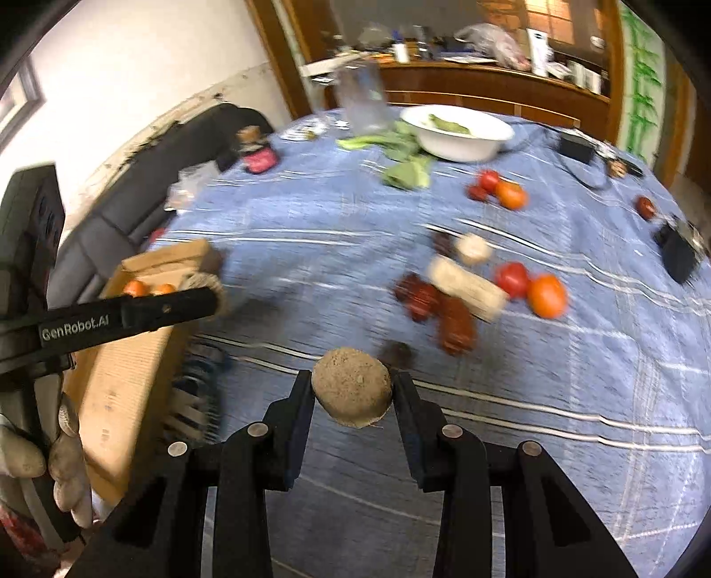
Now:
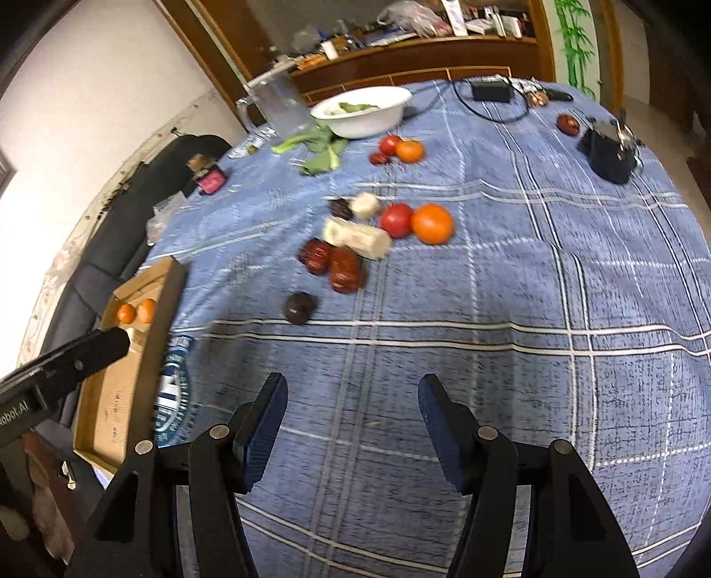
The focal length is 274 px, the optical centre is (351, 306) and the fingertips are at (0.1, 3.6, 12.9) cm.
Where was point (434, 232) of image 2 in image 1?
[549, 306]
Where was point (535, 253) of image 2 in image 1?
[626, 349]
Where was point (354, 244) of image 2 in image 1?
[470, 299]
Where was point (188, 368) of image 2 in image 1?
[219, 394]
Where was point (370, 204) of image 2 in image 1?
[482, 251]
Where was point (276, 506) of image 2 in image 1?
out of view
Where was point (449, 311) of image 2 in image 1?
[552, 395]
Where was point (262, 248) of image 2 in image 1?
[341, 265]
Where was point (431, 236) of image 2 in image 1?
[546, 309]
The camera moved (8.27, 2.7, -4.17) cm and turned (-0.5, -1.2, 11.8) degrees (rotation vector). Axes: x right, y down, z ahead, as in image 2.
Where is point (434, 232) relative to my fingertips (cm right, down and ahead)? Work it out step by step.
In image 1: (549, 306)
Lens distortion: too large to triangulate
Depth ≈ 20.0 cm
Right of the camera ≈ 6.5 cm
Down from the camera ≈ -5.7 cm
Offset = (right, down, depth) - fingertips = (6.5, -5.7, 20.0) - (0.1, 3.6, 12.9) = (6.4, -9.3, 7.1) cm
Between the fingers? no
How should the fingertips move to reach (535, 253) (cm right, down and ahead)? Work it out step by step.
In image 1: (626, 349)
Lens distortion: too large to triangulate
Depth ≈ 16.1 cm
Right of the camera ≈ 13.2 cm
Down from the camera ≈ -3.9 cm
Offset = (right, down, depth) - fingertips = (13.2, -3.9, 16.1) - (0.1, 3.6, 12.9) = (13.1, -7.5, 3.2) cm
Between the fingers? no
